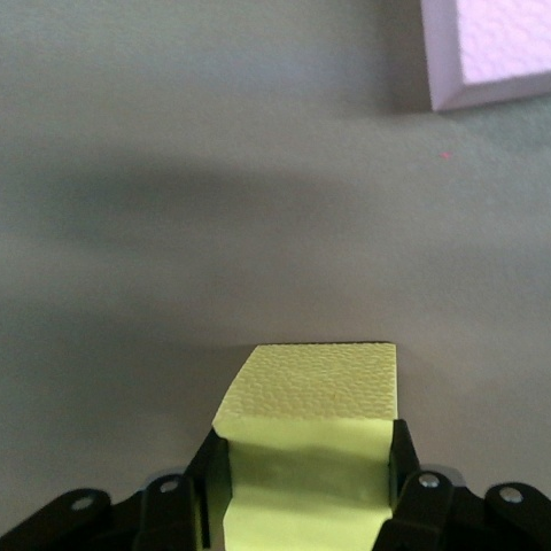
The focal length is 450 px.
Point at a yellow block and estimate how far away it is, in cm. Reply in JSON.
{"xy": [305, 416], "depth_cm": 13.6}
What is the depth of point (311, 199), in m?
0.179
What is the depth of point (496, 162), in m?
0.170
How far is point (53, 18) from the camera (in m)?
0.168
